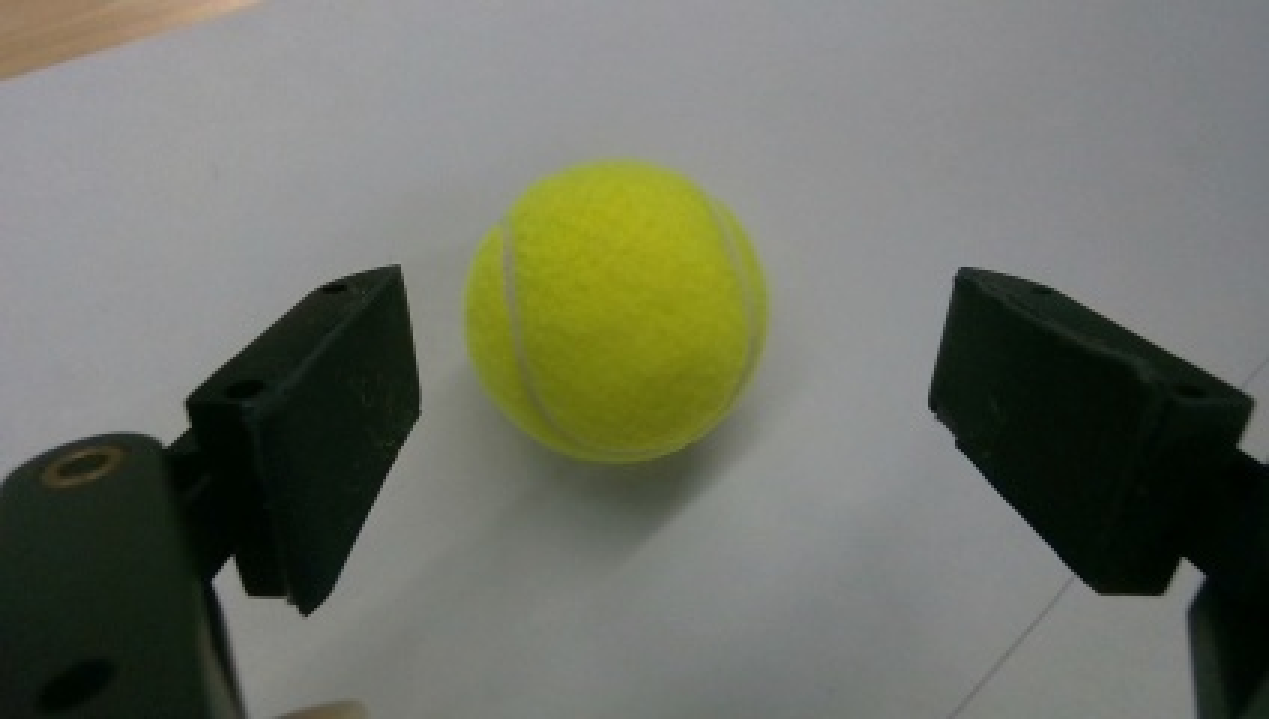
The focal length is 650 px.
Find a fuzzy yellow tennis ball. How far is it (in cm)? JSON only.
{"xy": [615, 280], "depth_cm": 11.7}
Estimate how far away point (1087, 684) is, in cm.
15.4
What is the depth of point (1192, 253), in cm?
22.3
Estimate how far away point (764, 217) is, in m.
0.207
